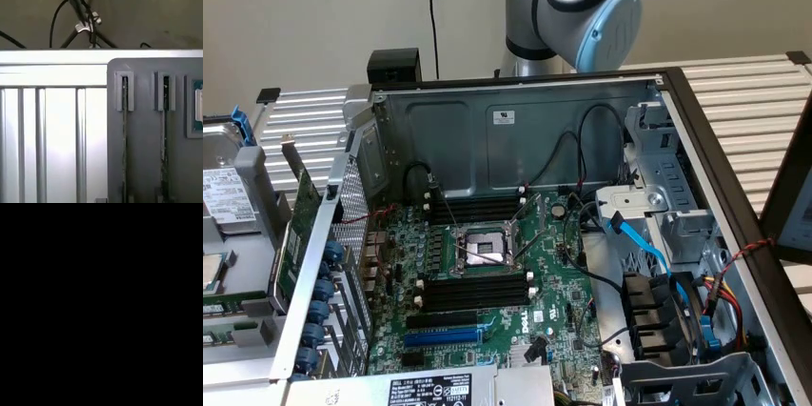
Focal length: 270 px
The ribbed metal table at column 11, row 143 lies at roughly 269 mm from the camera.
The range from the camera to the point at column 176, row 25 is 1112 mm.
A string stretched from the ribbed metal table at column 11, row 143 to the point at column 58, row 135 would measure 48 mm.
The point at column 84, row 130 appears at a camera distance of 267 mm.
